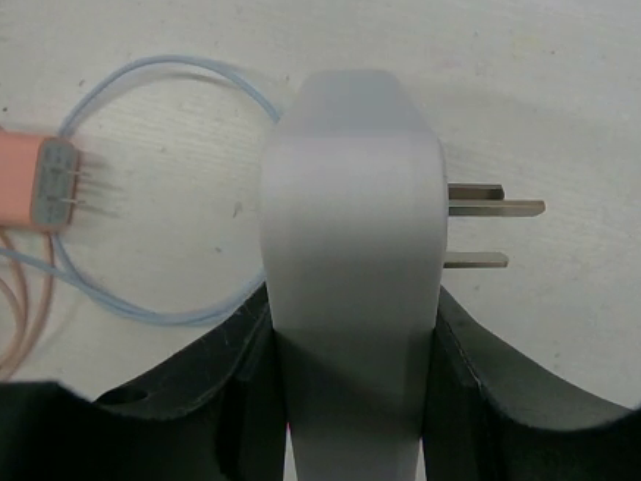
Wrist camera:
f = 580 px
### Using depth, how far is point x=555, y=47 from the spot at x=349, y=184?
203 mm

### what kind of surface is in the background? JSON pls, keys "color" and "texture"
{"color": "off-white", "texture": "mostly plain with small specks and marks"}

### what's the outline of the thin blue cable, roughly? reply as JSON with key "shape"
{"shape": "loop"}

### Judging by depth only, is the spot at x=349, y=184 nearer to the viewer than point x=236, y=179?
Yes

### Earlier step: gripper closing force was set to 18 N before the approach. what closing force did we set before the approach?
The closing force was set to 18 N.

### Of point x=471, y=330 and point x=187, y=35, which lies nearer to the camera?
Point x=471, y=330

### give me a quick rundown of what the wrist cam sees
A white plug adapter with metal prongs pointing right fills the middle of the view, between the dark gripper fingers. To the left there's a small orange-pink and grey charger with prongs, plus light blue and pinkish cables. Everything is over a pale, slightly speckled surface.

